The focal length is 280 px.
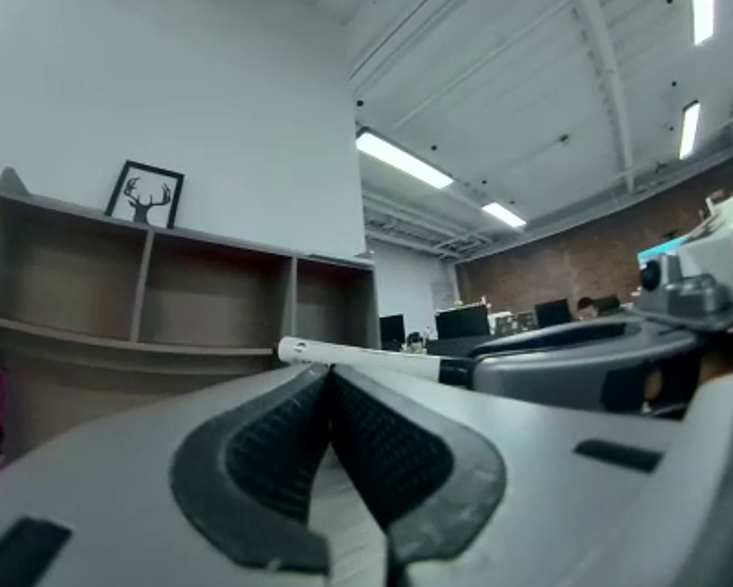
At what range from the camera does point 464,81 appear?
174.5 centimetres

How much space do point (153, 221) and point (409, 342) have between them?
3610mm

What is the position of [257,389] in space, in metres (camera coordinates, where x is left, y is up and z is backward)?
(0.037, -0.036, -0.095)

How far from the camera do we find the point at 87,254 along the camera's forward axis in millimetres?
401

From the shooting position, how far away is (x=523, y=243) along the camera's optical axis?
4.80m

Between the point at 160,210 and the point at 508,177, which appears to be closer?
the point at 160,210

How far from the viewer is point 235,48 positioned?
68.7 centimetres

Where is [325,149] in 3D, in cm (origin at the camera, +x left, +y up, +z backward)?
(14.3, 52.7, -91.2)

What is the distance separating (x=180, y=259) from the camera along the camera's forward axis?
0.54 metres

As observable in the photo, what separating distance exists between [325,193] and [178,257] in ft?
1.71

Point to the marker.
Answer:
(349, 354)

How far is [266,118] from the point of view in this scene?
753 mm

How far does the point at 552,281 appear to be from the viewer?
4525 millimetres

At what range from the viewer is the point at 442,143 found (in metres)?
2.53

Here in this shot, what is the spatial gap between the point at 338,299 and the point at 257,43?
3.522ft

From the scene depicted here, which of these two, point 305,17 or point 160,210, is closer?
point 160,210

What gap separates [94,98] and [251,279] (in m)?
0.67

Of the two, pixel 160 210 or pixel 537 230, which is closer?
pixel 160 210
